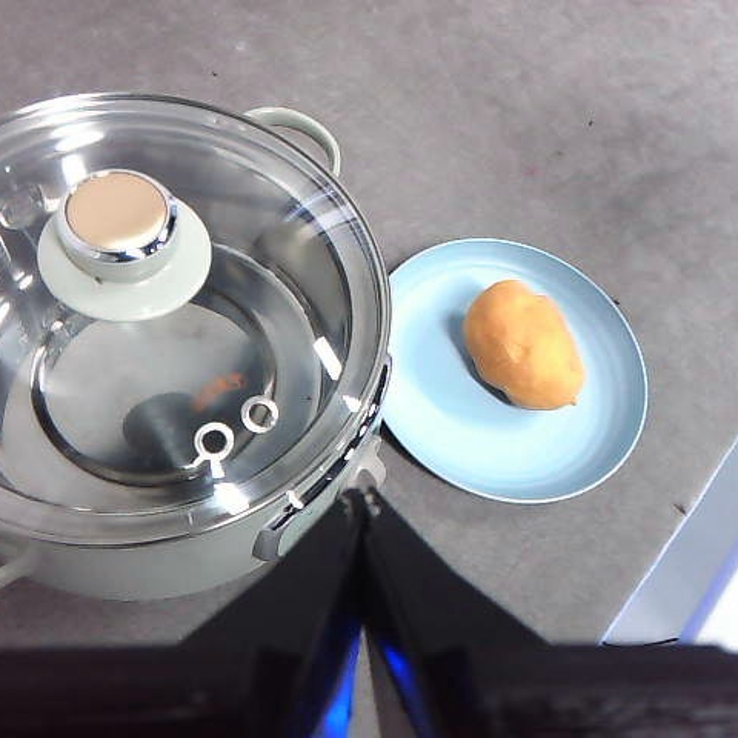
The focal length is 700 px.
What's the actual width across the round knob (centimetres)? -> 4.4 cm
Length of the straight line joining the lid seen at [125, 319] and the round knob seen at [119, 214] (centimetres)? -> 4.3 cm
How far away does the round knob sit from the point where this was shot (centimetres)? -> 28.3 cm
